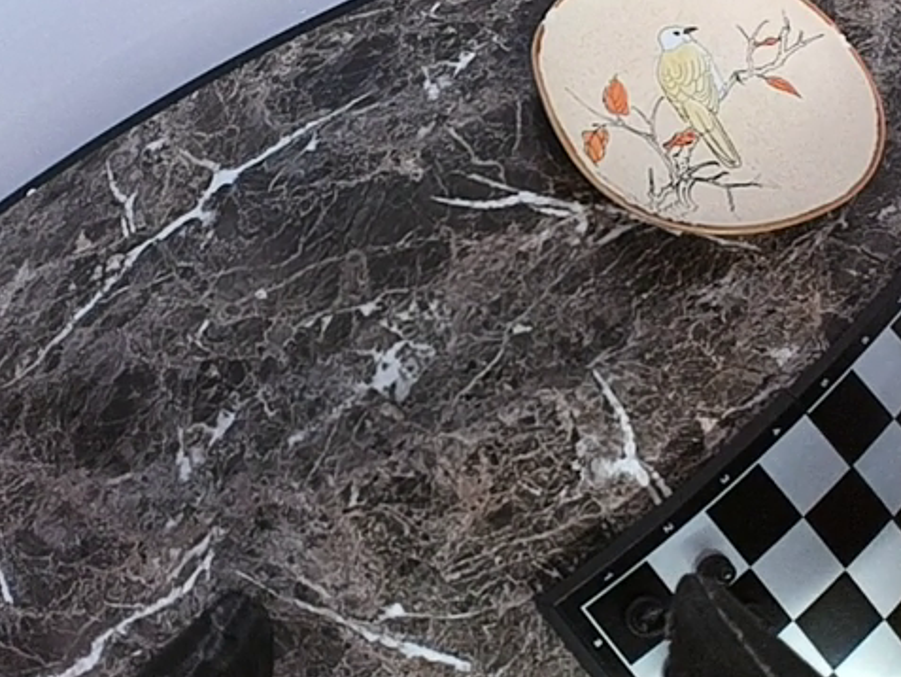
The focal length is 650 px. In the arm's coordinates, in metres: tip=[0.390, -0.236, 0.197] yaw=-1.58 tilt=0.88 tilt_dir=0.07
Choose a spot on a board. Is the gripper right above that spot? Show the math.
Board: pixel (869, 498)
Spot straight below the gripper: (516, 594)
Offset right in the image ≈ 0.158 m
Offset up in the image ≈ 0.022 m
Image right, in the arm's axes = (cos(yaw), sin(yaw)) = (cos(-1.58), sin(-1.58)) = (-0.009, -1.000)
Image up, in the arm's axes = (-sin(yaw), cos(yaw)) = (1.000, -0.009)
Move = offset right × image right + offset up × image up = 0.158 × (-0.009, -1.000) + 0.022 × (1.000, -0.009) = (0.021, -0.158) m
Target = tip + move = (0.390, -0.236) + (0.021, -0.158) = (0.411, -0.394) m
Distance to move = √(0.021² + (-0.158)²) = 0.159 m
Lined up (within 0.02 m)? 0.159 ≥ 0.02, so no
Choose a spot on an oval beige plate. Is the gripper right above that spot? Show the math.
Oval beige plate: pixel (713, 104)
Spot straight below the gripper: (516, 594)
Offset right in the image ≈ 0.122 m
Offset up in the image ≈ 0.237 m
Image right, in the arm's axes = (cos(yaw), sin(yaw)) = (cos(-1.58), sin(-1.58)) = (-0.009, -1.000)
Image up, in the arm's axes = (-sin(yaw), cos(yaw)) = (1.000, -0.009)
Move = offset right × image right + offset up × image up = 0.122 × (-0.009, -1.000) + 0.237 × (1.000, -0.009) = (0.236, -0.124) m
Target = tip + move = (0.390, -0.236) + (0.236, -0.124) = (0.626, -0.360) m
Distance to move = √(0.236² + (-0.124)²) = 0.267 m
Lined up (within 0.02 m)? 0.267 ≥ 0.02, so no
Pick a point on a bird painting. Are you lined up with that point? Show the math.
Bird painting: pixel (688, 76)
Spot straight below the gripper: (516, 594)
Offset right in the image ≈ 0.113 m
Offset up in the image ≈ 0.258 m
Image right, in the arm's axes = (cos(yaw), sin(yaw)) = (cos(-1.58), sin(-1.58)) = (-0.009, -1.000)
Image up, in the arm's axes = (-sin(yaw), cos(yaw)) = (1.000, -0.009)
Move = offset right × image right + offset up × image up = 0.113 × (-0.009, -1.000) + 0.258 × (1.000, -0.009) = (0.257, -0.115) m
Target = tip + move = (0.390, -0.236) + (0.257, -0.115) = (0.647, -0.351) m
Distance to move = √(0.257² + (-0.115)²) = 0.282 m
Lined up (within 0.02 m)? 0.282 ≥ 0.02, so no
